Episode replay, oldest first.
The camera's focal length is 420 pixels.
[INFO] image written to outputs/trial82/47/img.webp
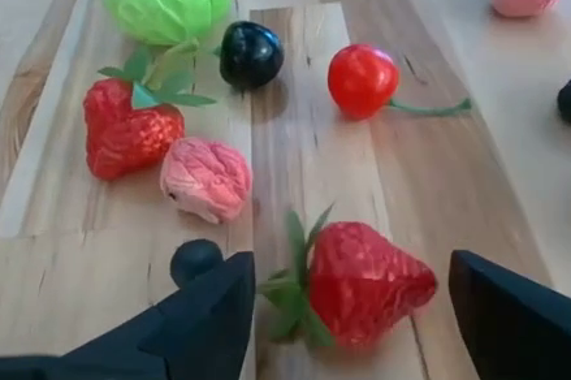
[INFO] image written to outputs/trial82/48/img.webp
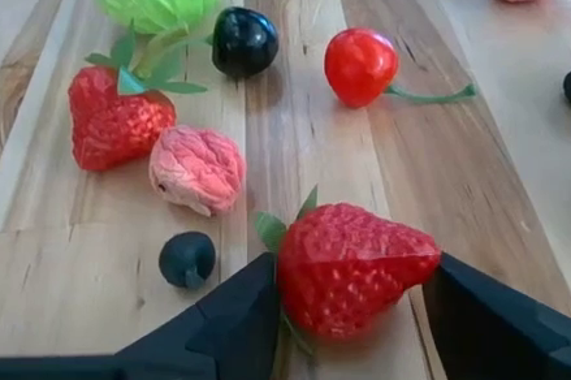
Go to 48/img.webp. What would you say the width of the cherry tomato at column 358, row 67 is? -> 1.0in
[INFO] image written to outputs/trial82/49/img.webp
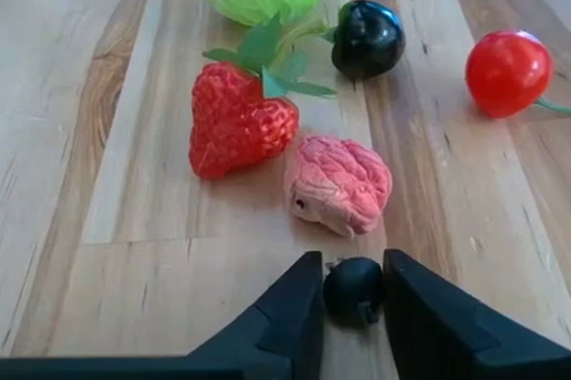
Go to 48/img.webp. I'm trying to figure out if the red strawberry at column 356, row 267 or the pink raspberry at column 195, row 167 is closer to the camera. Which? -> The red strawberry
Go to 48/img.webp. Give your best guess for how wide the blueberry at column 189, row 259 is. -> 0.6in
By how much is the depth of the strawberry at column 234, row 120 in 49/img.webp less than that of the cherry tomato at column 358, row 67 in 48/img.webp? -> 1.1in
